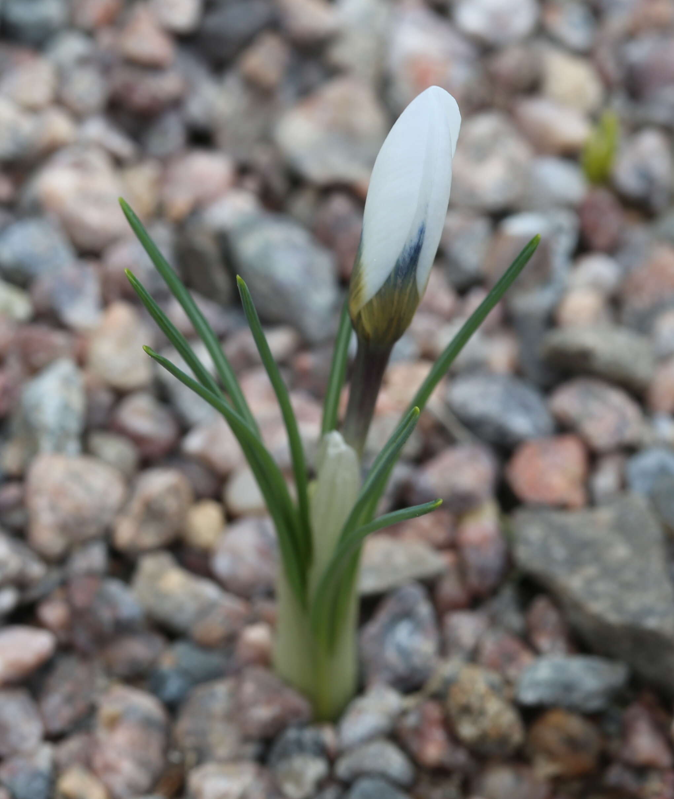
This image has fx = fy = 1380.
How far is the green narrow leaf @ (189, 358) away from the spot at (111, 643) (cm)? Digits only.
5.7

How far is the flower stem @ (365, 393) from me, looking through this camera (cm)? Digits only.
16.4

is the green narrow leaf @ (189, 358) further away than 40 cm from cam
no

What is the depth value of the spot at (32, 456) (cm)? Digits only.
21.5

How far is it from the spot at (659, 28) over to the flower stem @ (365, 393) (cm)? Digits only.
18.7

